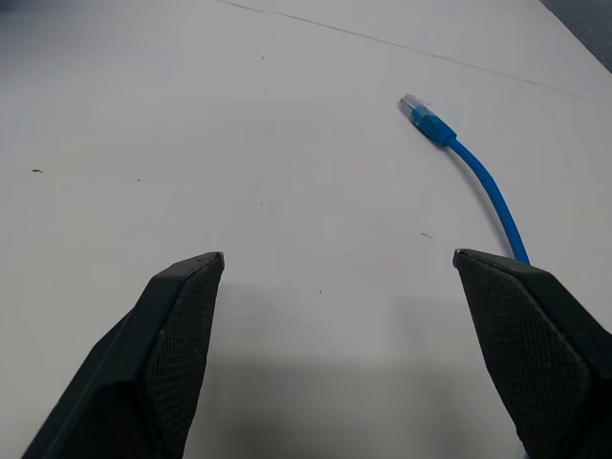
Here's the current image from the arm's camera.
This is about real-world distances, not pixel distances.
Straight-line distance, the spot at pixel (x=195, y=341) to the spot at pixel (x=131, y=369): 2 cm.
The camera's distance to the spot at pixel (x=195, y=341) comes out to 8 cm.
Looking at the spot at pixel (x=398, y=119) and the spot at pixel (x=489, y=78), the one further back is the spot at pixel (x=489, y=78).
In camera coordinates, the spot at pixel (x=131, y=369) has a depth of 6 cm.
The spot at pixel (x=489, y=78) and the spot at pixel (x=398, y=119) are 12 cm apart.
A string stretched from the spot at pixel (x=257, y=215) to the spot at pixel (x=409, y=120) would measure 12 cm.
The spot at pixel (x=553, y=298) lies at roughly 7 cm from the camera.
In this image, the spot at pixel (x=409, y=120) is behind the spot at pixel (x=257, y=215) by roughly 7 cm.
